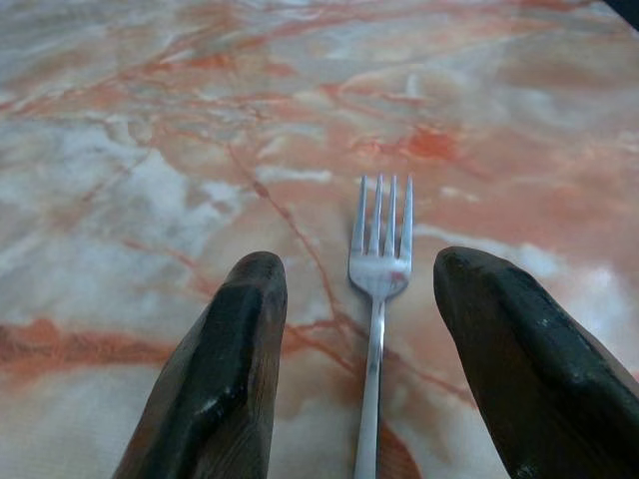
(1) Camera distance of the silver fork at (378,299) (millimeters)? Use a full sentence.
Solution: The distance between the lens and the silver fork at (378,299) is 138 mm.
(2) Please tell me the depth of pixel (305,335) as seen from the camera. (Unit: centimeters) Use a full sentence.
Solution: Pixel (305,335) lies at roughly 13.5 cm from the camera.
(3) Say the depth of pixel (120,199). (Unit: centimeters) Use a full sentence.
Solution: Seen from the camera, pixel (120,199) lies at a depth of 18.7 cm.
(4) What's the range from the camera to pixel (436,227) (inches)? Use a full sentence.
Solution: In this image, the depth of pixel (436,227) is roughly 6.5 in.
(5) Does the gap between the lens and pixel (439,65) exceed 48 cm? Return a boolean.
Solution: False
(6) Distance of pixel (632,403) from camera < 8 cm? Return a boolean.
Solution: True
